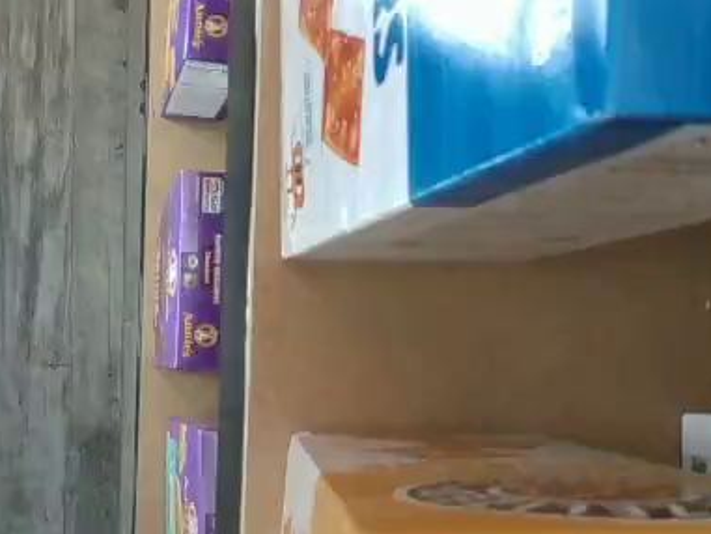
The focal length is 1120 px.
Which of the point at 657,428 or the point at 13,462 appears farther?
the point at 13,462

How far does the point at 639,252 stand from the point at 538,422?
0.206 feet

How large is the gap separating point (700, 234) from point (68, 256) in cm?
74.9

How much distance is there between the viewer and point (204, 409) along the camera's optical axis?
0.96 metres

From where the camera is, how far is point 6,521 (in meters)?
0.98

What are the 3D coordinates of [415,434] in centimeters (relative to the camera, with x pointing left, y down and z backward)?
(-1.8, 5.0, -33.4)

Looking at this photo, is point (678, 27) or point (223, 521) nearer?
point (678, 27)

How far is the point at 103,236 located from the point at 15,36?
0.635 feet

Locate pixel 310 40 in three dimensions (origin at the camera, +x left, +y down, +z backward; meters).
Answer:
(0.011, -0.057, -0.284)

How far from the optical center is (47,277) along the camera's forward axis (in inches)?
39.68

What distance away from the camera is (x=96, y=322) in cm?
101.5

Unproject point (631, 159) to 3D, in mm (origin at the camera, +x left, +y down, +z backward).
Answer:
(-37, -14, -154)

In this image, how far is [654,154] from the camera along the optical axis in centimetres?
15.0

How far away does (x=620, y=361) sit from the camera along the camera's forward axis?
1.155 ft

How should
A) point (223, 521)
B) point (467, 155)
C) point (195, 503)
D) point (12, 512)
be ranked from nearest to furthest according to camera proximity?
point (467, 155)
point (223, 521)
point (195, 503)
point (12, 512)

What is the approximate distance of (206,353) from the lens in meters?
0.77

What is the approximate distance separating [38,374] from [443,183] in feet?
2.87

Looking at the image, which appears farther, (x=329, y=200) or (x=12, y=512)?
(x=12, y=512)

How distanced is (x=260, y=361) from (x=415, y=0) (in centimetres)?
15.0

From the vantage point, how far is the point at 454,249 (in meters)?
0.29

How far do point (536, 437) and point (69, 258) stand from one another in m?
0.75

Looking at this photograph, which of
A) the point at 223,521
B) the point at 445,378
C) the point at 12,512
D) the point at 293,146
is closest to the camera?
the point at 293,146

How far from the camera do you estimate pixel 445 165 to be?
0.18m
